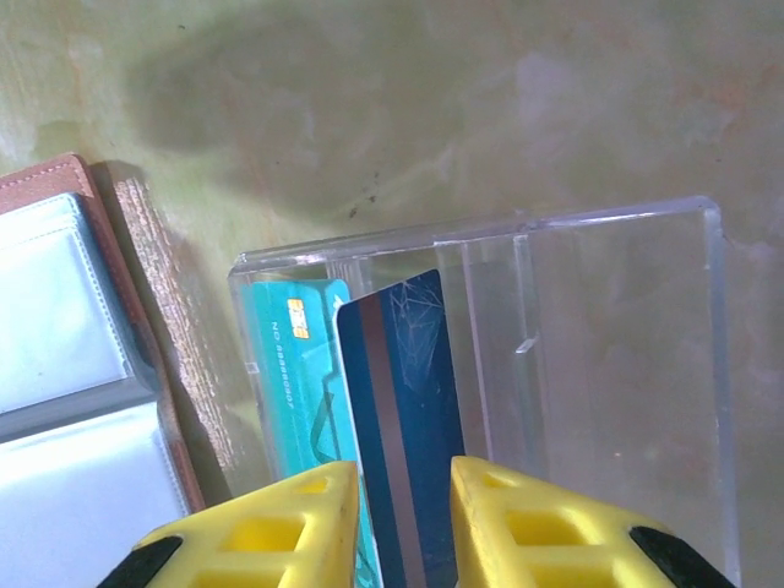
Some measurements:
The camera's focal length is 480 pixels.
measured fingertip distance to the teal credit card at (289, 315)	5.9 centimeters.
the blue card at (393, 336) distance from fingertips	3.7 centimeters.
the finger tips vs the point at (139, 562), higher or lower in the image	Higher.
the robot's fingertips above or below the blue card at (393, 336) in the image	Below.
